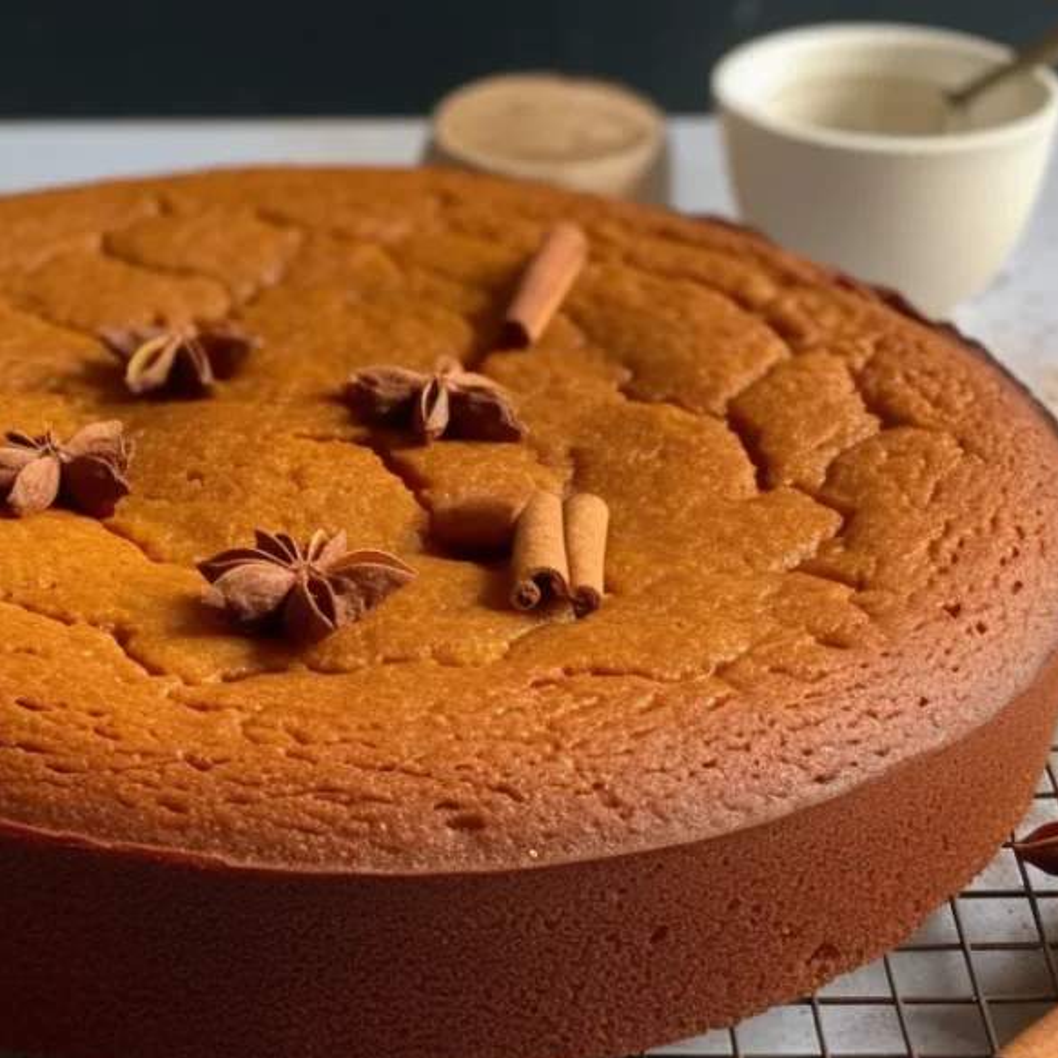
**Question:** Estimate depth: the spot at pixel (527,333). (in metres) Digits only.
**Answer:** 0.532

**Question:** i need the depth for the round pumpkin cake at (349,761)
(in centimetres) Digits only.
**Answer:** 43.8

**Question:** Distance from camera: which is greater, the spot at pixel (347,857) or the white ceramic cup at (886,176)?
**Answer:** white ceramic cup at (886,176)

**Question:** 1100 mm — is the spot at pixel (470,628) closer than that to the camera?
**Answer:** Yes.

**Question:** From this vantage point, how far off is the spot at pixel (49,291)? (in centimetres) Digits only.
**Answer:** 55.1

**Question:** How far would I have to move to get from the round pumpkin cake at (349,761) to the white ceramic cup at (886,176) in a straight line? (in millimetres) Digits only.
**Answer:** 242

